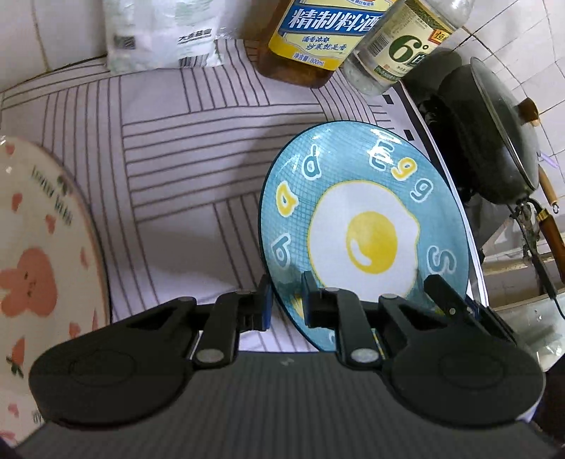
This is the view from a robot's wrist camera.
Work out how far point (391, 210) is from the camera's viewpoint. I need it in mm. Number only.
205
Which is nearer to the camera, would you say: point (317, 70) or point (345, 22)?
point (345, 22)
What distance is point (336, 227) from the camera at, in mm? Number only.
185
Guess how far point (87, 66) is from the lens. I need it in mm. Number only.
149
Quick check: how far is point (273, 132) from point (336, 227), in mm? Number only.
87
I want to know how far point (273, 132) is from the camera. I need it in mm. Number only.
197
